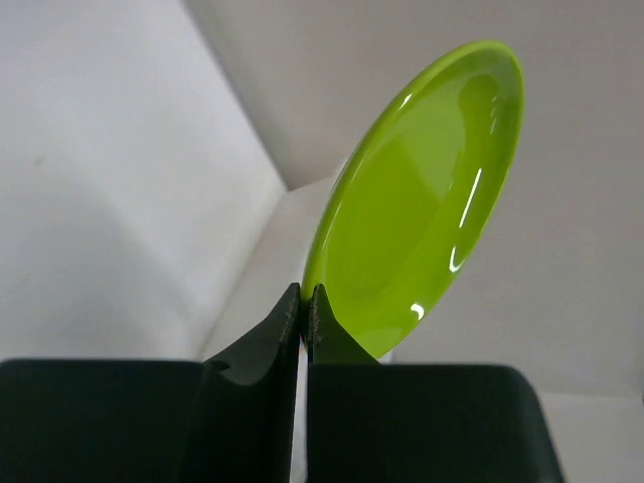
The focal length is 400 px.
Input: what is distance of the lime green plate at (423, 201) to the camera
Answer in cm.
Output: Approximately 19.8cm
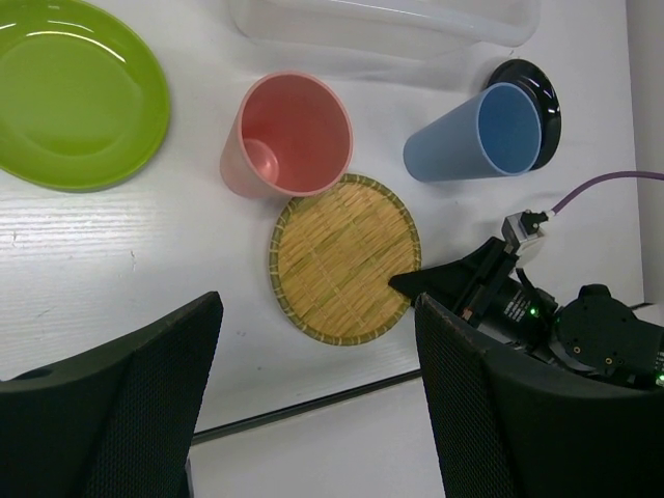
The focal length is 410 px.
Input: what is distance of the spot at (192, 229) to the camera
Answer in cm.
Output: Approximately 37.5cm
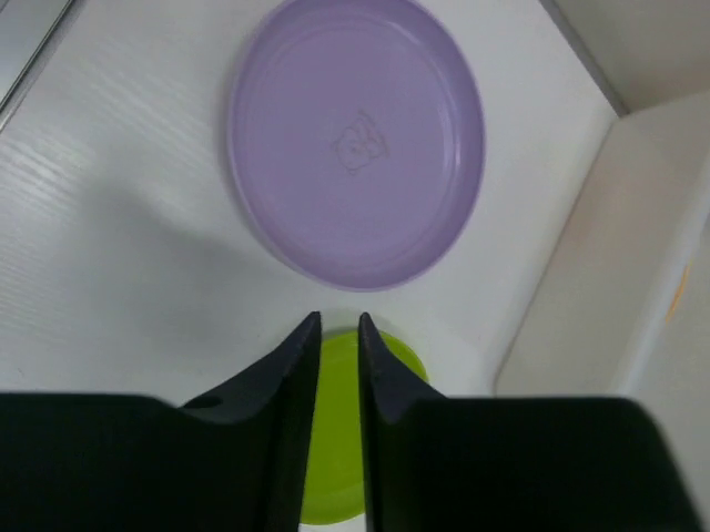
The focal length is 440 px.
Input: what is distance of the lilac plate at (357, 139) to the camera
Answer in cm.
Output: Approximately 31.2cm
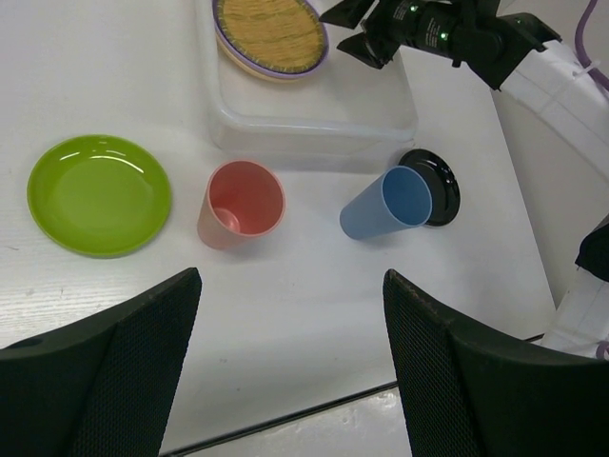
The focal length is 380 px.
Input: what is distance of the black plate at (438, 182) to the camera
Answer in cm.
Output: Approximately 70.9cm
